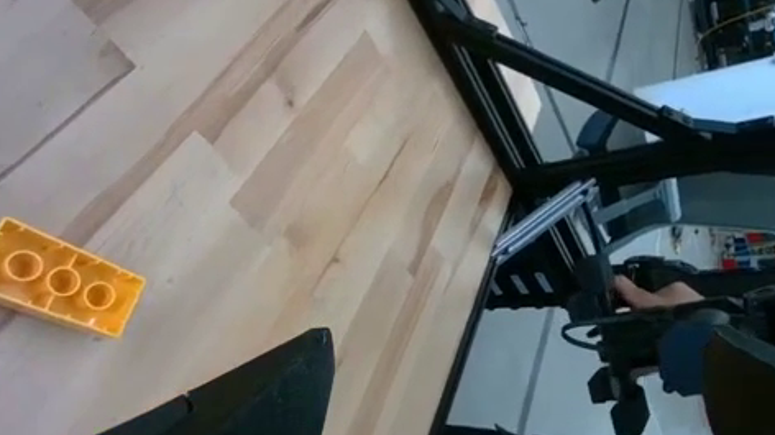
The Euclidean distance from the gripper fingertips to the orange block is 0.233 m.
